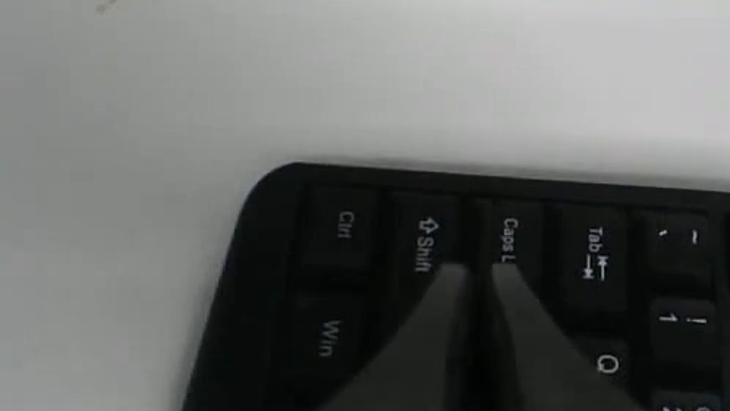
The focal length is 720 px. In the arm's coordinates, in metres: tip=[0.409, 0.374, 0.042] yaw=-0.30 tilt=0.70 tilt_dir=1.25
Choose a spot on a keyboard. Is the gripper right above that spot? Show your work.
Keyboard: pixel (705, 300)
Where the gripper would land: (464, 371)
Gap right in the picture ≈ 0.052 m
Gap up in the picture ≈ 0.015 m
Picture right, in the arm's axes = (cos(yaw), sin(yaw)) = (cos(-0.30), sin(-0.30)) = (0.955, -0.296)
Picture up, in the arm's axes = (-sin(yaw), cos(yaw)) = (0.296, 0.955)
Move = gap right × picture right + gap up × picture up = 0.052 × (0.955, -0.296) + 0.015 × (0.296, 0.955) = (0.054, -0.001) m
Goal = tip + move = (0.409, 0.374) + (0.054, -0.001) = (0.463, 0.373) m
Length of the move = √(0.054² + (-0.001)²) = 0.054 m
Lined up (within 0.02 m)? 0.054 ≥ 0.02, so no
